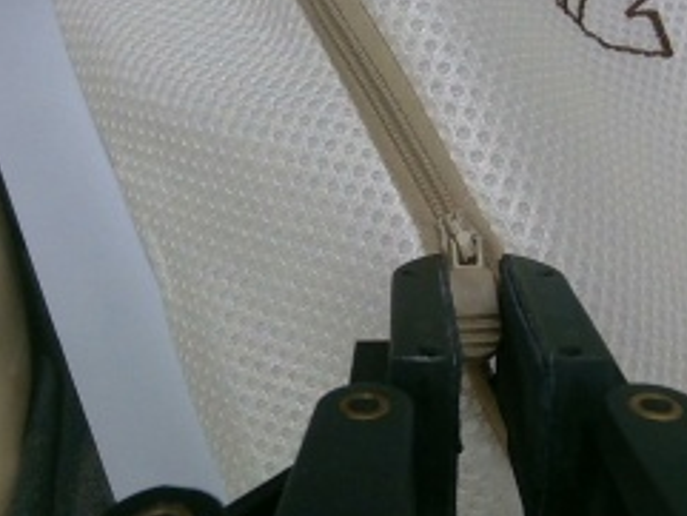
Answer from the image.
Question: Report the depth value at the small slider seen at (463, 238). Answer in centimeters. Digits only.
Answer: 9.9

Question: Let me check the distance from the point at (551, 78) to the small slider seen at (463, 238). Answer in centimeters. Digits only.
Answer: 5.6

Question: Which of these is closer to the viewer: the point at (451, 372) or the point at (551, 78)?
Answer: point at (451, 372)

